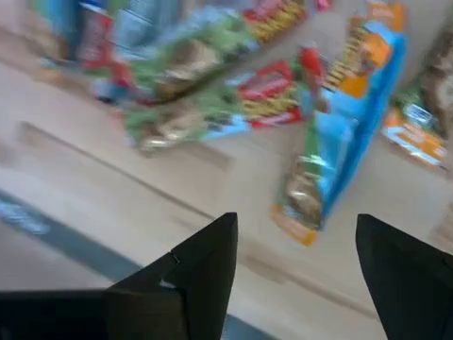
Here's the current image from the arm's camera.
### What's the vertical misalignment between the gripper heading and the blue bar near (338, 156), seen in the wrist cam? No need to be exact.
8 mm up

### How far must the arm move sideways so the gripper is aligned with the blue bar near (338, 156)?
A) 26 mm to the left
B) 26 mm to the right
B

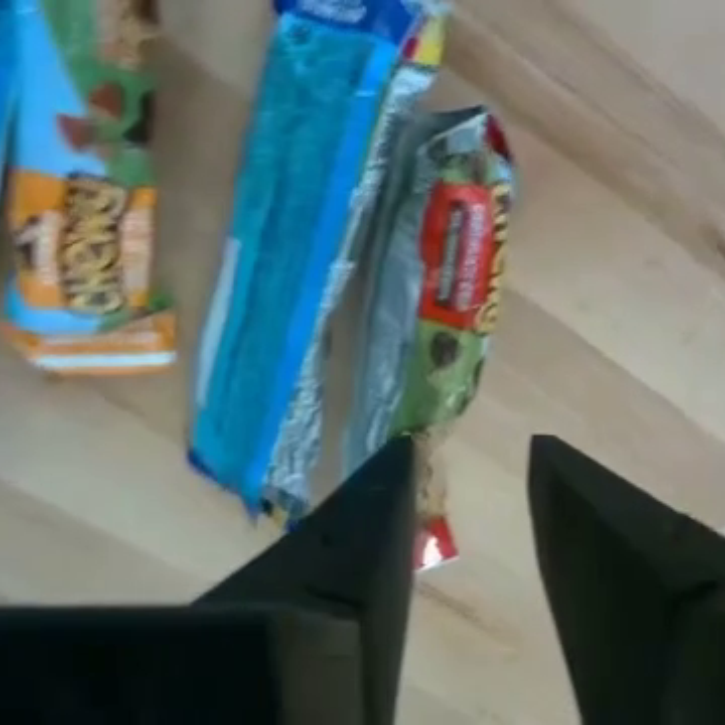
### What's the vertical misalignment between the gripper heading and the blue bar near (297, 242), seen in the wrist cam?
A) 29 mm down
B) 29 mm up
B

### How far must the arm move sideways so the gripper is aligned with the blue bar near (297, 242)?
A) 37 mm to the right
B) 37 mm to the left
B

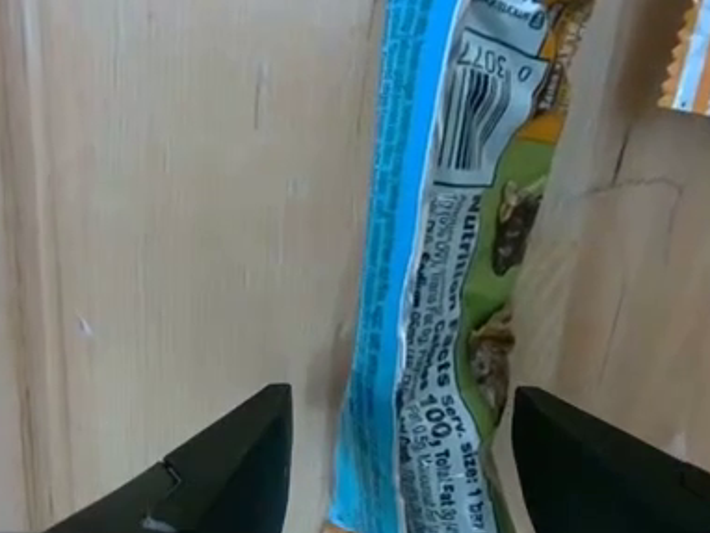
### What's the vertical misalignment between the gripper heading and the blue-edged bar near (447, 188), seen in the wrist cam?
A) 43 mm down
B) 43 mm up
B

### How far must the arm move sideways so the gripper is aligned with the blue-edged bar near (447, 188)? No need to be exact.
3 mm to the right

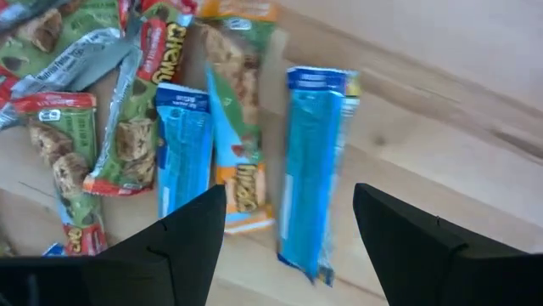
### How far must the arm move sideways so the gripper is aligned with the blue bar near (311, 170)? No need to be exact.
13 mm to the right

